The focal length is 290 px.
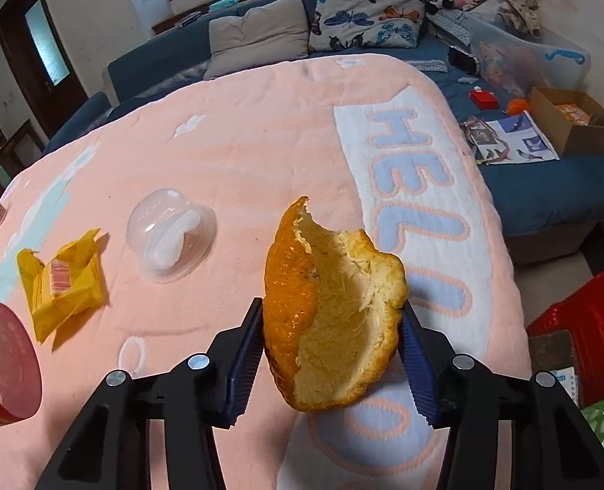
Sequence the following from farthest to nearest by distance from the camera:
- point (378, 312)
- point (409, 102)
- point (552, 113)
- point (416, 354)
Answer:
point (552, 113) → point (409, 102) → point (378, 312) → point (416, 354)

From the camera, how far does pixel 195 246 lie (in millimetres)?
187

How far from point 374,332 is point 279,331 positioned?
0.035 metres

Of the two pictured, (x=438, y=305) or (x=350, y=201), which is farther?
(x=350, y=201)

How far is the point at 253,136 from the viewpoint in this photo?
26.0 cm

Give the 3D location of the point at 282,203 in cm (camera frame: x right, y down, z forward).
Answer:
(-1.3, -2.8, 19.7)

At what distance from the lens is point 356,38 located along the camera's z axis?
3.865 ft

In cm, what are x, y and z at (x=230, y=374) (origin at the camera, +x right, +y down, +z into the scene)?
(-2.1, 3.7, 7.6)

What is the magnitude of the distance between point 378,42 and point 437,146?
1.332 metres

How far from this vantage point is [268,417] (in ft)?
0.389

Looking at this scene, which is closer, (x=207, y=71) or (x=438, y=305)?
(x=438, y=305)

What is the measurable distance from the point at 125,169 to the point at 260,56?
52.72 inches

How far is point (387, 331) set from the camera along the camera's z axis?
4.03 inches

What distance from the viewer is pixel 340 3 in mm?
1139

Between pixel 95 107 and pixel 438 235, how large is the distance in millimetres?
2281

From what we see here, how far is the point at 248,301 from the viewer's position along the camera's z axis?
0.158 meters

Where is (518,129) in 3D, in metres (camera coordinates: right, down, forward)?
(0.584, -0.314, 0.591)

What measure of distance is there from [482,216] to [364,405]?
0.426 feet

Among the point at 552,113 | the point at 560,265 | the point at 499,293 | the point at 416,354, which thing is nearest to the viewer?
the point at 416,354

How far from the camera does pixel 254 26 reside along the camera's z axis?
1268 millimetres

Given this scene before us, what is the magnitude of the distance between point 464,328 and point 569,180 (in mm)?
691

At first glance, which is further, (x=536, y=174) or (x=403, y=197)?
(x=536, y=174)

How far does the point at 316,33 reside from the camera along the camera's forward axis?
4.139 ft
